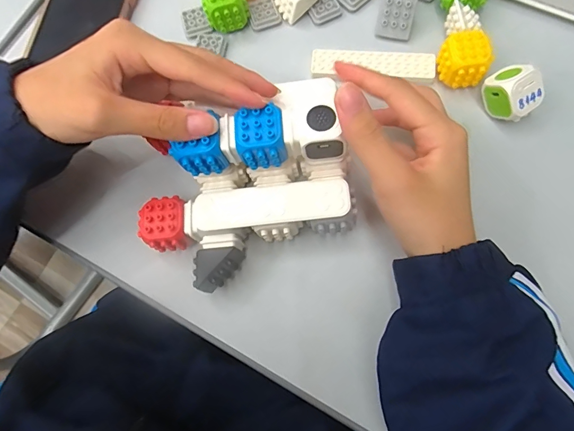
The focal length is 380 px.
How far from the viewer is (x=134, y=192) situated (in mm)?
321

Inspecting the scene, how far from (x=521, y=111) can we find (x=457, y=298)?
0.166m

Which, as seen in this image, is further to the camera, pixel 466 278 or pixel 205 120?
pixel 205 120

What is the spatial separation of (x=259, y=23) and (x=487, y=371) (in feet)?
1.073

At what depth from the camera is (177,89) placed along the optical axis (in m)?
0.267

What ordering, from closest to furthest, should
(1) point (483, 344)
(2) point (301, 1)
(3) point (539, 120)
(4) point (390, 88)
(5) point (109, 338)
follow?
(1) point (483, 344), (4) point (390, 88), (3) point (539, 120), (2) point (301, 1), (5) point (109, 338)

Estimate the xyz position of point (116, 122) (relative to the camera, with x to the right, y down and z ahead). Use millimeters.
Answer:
(-94, -52, 218)

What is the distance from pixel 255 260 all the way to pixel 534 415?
19.8 centimetres

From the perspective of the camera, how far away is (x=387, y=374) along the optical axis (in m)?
0.219

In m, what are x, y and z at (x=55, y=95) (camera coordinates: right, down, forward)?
(-0.127, -0.066, 0.219)

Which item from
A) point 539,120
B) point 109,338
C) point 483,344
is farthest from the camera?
point 109,338

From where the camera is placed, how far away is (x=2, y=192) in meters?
0.244

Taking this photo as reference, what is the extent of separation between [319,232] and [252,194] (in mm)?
62

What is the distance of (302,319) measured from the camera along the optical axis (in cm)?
28.5

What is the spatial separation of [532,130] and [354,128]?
0.184m

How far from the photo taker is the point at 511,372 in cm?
18.7

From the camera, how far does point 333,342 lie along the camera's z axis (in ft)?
0.913

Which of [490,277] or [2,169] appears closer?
[490,277]

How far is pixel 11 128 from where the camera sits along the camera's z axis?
22.1 centimetres

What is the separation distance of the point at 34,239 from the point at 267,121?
945mm

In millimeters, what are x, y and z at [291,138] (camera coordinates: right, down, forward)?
(3, -48, 239)

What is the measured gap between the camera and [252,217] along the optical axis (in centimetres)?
26.3

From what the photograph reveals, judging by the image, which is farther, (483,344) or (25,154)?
(25,154)
